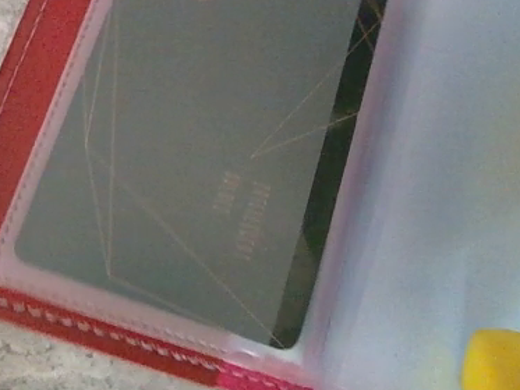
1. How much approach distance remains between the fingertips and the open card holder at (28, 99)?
roughly 33 mm
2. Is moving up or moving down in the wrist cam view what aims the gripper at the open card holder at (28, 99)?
up
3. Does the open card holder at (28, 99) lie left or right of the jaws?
left
